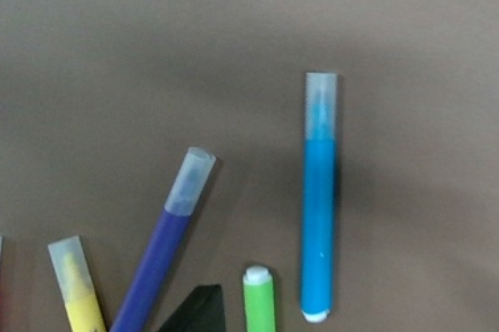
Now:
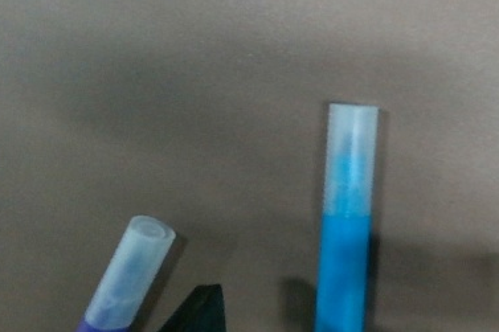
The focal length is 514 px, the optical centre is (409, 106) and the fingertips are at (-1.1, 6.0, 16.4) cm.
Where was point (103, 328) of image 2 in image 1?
[176, 214]
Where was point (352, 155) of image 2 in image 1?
[321, 105]
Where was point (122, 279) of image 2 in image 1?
[185, 185]
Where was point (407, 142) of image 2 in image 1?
[372, 100]
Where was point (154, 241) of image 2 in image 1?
[203, 161]
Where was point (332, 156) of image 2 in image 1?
[309, 106]
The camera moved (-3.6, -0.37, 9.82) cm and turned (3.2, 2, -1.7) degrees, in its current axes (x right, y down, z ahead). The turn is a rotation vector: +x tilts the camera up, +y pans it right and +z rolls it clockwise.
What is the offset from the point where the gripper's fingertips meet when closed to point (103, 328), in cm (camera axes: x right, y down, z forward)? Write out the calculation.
In image 1: (176, 214)
Lens distortion: small
Corrected for the turn = (176, 214) rotated by (-3.2, -2, 1.7) degrees = (147, 239)
Parallax in y = 239 - 328 = -89 px
Pixels from centre = 239 - 106 = 133 px
Depth = (focal length * move down - pixels from centre * move ahead) / parallax = (514 * (-0.37) - 133 * 9.82) / (-89) = (-190.18 - 1306.06) / (-89) = -1496.24 / (-89) = 16.8 cm
Right of the camera ≈ -10.1 cm
Down from the camera ≈ 7.4 cm
Offset = (right, down, depth) - fingertips = (-10.1, 7.4, 16.8) - (-1.1, 6.0, 16.4) = (-9.0, 1.4, 0.4) cm
Between the fingers? no
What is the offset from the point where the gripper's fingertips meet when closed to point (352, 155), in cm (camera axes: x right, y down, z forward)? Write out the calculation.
In image 1: (321, 105)
Lens distortion: small
Corrected for the turn = (321, 105) rotated by (-3.2, -2, 1.7) degrees = (302, 131)
Parallax in x = 302 - 352 = -50 px
Pixels from centre = 302 - 409 = -107 px
Depth = (focal length * move right - pixels from centre * move ahead) / parallax = (514 * (-3.6) - (-107) * 9.82) / (-50) = (-1850.4 - (-1050.74)) / (-50) = -799.66 / (-50) = 16.0 cm
Right of the camera = (x - centre x) * depth / focal length = (352 - 409) * 16.0 / 514 = -1.8 cm
Down from the camera = (y - centre y) * depth / focal length = (155 - 106) * 16.0 / 514 = 1.5 cm
Offset = (right, down, depth) - fingertips = (-1.8, 1.5, 16.0) - (-1.1, 6.0, 16.4) = (-0.7, -4.5, -0.4) cm
Between the fingers? no
